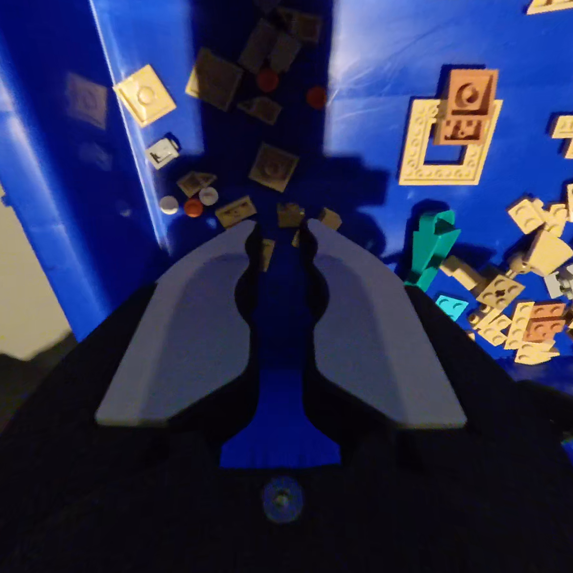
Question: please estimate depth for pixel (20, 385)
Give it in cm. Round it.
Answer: It's roughly 22 centimetres from the lens.

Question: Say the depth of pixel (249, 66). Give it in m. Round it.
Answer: It's roughly 0.12 metres from the lens.

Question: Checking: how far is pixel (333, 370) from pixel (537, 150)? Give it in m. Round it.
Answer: Estimated: 0.13 metres.

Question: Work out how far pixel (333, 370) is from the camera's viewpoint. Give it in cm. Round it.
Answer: It's 7 centimetres away.

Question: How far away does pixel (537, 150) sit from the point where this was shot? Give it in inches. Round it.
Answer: Approximately 5 inches.

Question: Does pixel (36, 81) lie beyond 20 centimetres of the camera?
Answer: no

